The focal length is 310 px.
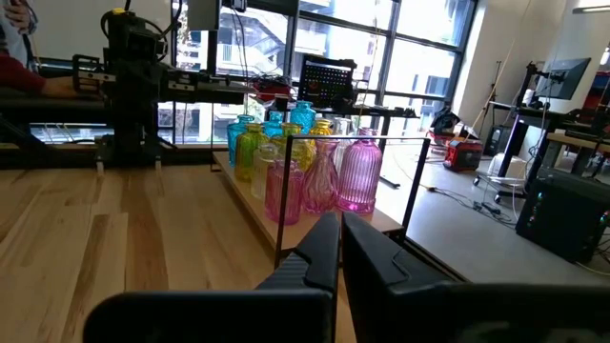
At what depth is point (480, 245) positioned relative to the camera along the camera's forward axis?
2393mm

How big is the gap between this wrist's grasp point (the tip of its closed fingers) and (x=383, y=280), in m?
0.049

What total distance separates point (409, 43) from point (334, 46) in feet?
3.899

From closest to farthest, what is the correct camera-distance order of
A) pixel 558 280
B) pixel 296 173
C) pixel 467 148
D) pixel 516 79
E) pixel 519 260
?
1. pixel 296 173
2. pixel 558 280
3. pixel 519 260
4. pixel 467 148
5. pixel 516 79

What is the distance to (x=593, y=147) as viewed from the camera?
2.351 m

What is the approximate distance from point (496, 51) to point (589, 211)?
3108 millimetres

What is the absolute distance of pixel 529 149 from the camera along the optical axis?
141.06 inches

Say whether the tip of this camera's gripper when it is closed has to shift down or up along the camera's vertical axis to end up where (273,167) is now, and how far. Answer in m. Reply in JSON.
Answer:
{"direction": "up", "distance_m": 0.024}

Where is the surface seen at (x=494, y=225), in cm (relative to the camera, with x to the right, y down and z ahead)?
(166.2, 48.8, 277.3)

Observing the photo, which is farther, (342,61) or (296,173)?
(342,61)

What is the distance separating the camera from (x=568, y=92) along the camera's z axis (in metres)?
2.909

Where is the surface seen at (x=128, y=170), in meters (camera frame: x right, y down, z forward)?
(-0.381, -0.003, 0.640)

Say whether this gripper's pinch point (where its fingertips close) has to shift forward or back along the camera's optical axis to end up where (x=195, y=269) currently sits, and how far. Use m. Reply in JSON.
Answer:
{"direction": "forward", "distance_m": 0.267}

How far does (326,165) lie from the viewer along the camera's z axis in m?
0.436

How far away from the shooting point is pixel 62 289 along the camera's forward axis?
317 millimetres

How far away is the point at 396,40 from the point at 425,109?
1139mm

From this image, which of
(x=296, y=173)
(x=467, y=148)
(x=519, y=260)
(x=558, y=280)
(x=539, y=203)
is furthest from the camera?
(x=467, y=148)

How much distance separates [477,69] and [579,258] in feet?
10.112

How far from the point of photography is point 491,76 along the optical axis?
4595 mm

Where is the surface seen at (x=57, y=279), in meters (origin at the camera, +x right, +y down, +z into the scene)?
(-0.273, 0.117, 0.329)

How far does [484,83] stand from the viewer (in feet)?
15.092

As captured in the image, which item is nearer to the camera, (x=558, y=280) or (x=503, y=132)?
(x=558, y=280)

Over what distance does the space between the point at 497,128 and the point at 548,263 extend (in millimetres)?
3236

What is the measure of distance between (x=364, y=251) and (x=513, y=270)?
255.0 centimetres

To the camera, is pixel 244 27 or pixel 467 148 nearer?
pixel 244 27

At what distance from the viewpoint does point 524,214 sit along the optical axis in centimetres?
262.9

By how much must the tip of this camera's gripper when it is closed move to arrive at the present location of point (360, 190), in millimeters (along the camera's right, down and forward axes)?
(64, 9, 352)
